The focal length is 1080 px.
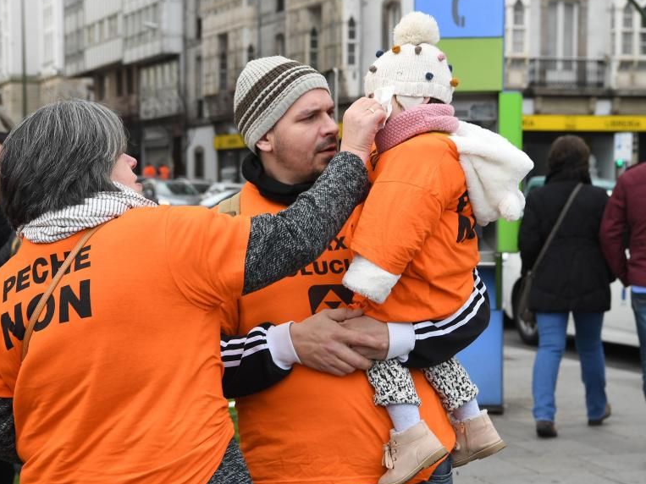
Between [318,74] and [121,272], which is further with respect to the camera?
[318,74]

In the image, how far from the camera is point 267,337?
8.56ft

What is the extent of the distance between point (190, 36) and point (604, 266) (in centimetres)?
5059

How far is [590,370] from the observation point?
7.77m

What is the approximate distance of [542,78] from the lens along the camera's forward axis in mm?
38038

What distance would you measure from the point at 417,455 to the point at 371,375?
221mm

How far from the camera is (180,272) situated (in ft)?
7.56

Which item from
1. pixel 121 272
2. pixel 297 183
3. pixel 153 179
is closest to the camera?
pixel 121 272

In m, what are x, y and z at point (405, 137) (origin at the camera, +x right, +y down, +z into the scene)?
(0.20, -0.26, 2.66)

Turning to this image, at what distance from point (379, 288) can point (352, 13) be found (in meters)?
40.2

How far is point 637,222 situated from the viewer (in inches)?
263

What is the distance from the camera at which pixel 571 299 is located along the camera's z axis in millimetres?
7505

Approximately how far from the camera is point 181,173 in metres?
55.6

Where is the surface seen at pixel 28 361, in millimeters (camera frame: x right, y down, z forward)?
(-639, 260, 2340)

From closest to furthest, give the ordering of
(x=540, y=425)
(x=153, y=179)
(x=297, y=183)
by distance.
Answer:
1. (x=297, y=183)
2. (x=540, y=425)
3. (x=153, y=179)

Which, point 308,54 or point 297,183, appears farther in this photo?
point 308,54

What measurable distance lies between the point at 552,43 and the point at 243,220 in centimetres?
3754

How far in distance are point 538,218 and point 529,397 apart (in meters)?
1.99

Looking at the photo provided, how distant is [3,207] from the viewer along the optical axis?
2.50m

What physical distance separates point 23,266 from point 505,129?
236 inches

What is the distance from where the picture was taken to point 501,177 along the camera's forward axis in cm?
267

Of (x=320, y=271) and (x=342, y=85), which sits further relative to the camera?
(x=342, y=85)

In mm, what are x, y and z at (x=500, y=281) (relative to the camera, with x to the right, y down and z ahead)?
(1337, 296, 8187)
